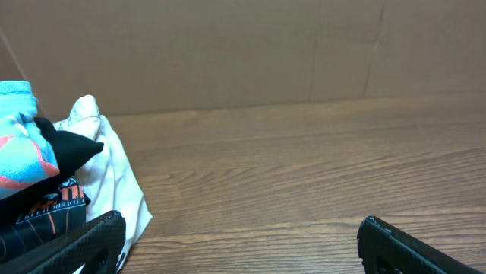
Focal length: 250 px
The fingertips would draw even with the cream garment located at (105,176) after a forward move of 7.3 inches.
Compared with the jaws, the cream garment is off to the left.
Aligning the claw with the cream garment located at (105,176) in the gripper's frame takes 6.9 inches to the left and 4.2 inches down.
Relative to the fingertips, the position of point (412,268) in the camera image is lower.
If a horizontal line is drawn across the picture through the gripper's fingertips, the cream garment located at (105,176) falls above it.
